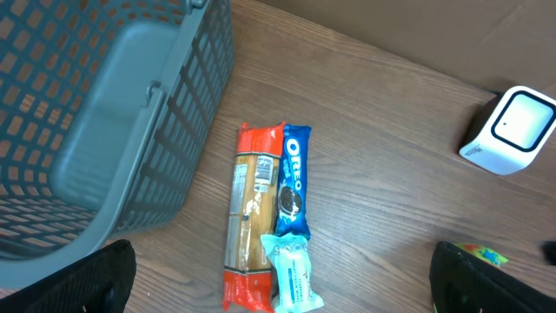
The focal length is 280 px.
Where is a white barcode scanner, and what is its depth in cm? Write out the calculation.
Pixel: (512, 130)
Endpoints: (488, 171), (532, 89)
Size in the image = sqrt((532 - 488)**2 + (171 - 89)**2) = 93 px
Actual size ~ 14.4 cm
Depth = focal length * actual size / size in the image = 280 * 14.4 / 93 = 43.4 cm
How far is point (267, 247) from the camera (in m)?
0.430
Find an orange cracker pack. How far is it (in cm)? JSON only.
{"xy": [248, 218], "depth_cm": 43.0}
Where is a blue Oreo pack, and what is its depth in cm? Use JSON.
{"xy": [291, 177], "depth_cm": 46.3}
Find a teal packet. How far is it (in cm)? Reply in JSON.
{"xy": [291, 274], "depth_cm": 41.4}
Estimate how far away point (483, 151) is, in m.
0.466
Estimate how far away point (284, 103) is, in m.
0.535
